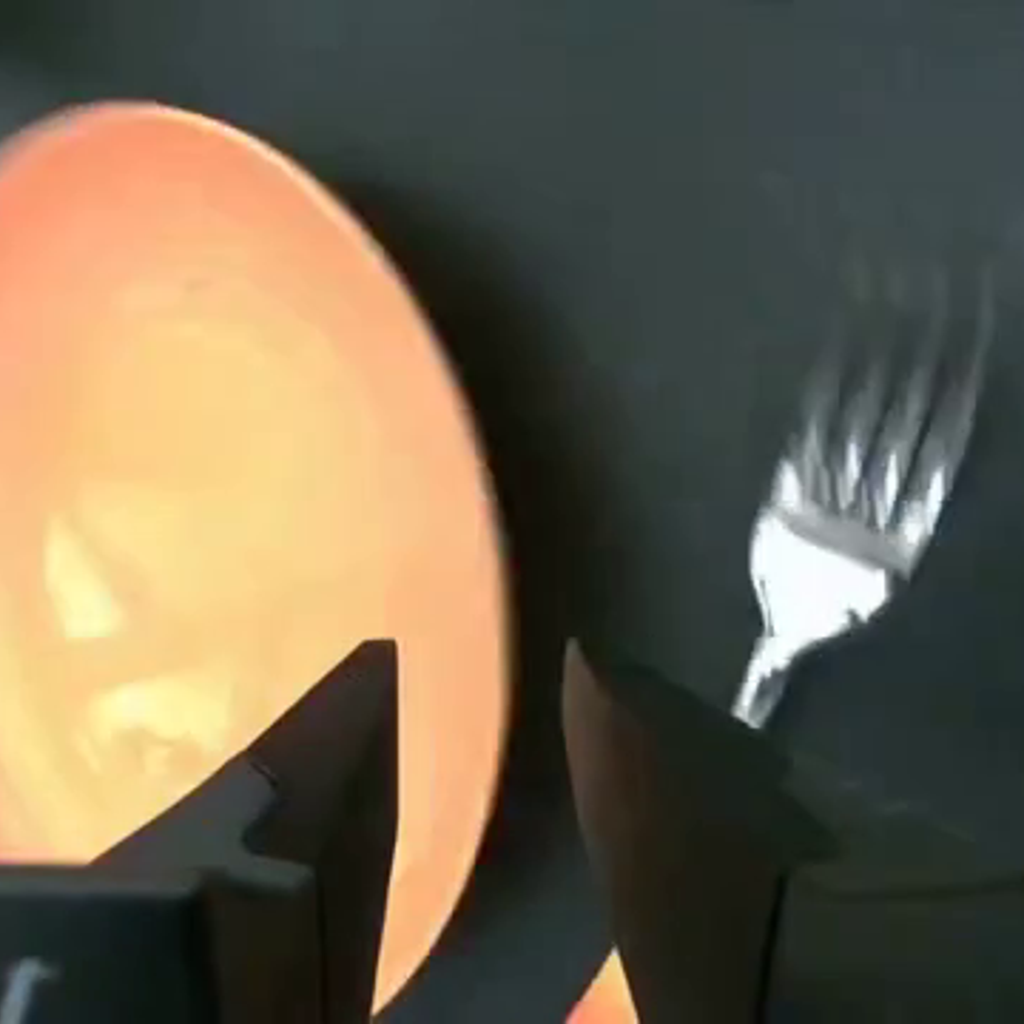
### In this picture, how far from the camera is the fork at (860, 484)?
Roughly 16.5cm.

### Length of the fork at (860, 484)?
I make the fork at (860, 484) about 8.4cm.

